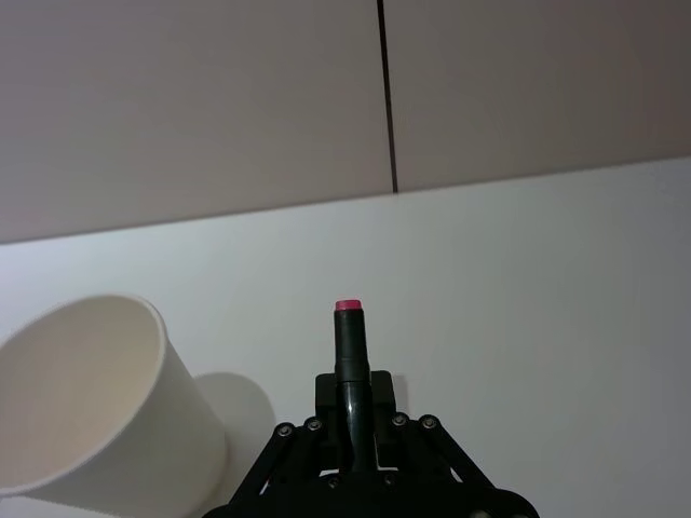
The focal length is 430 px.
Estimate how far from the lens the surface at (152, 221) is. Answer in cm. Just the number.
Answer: 48.4
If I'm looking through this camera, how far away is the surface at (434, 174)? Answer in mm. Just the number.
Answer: 452
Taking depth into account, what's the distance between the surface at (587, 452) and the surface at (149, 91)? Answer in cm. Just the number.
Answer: 43.3
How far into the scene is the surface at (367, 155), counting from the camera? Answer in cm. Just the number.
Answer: 43.2
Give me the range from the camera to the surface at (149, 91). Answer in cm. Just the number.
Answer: 37.1
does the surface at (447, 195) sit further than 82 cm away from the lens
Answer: nope
